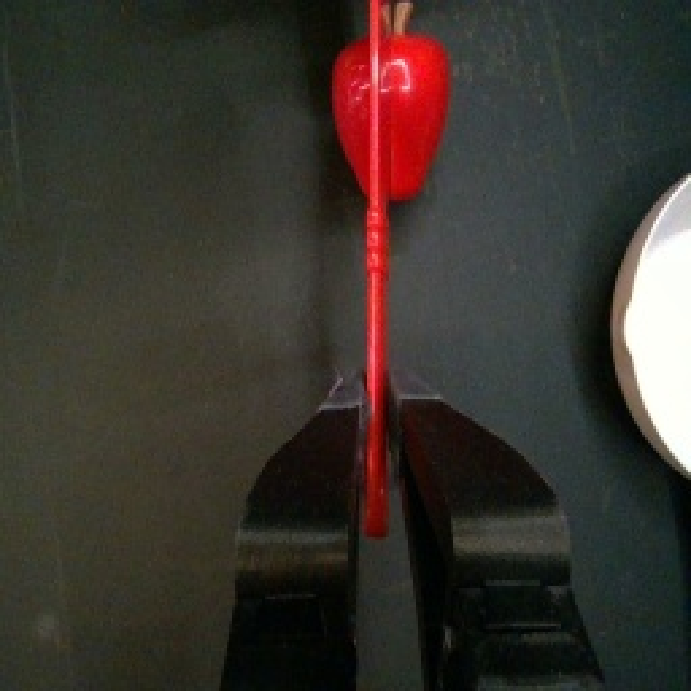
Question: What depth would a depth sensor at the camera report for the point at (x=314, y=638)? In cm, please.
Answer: 6.7

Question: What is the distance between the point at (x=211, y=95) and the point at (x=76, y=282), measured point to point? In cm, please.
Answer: 10.6

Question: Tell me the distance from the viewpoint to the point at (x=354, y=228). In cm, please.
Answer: 22.7

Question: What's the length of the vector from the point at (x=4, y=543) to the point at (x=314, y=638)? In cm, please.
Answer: 23.1

